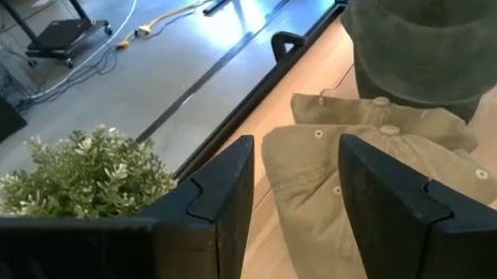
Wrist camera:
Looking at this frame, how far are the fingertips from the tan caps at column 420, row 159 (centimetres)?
roughly 21.1 centimetres
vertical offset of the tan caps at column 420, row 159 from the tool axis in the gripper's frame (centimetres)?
down 9.0 centimetres
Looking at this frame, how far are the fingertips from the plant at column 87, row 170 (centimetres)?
roughly 28.3 centimetres
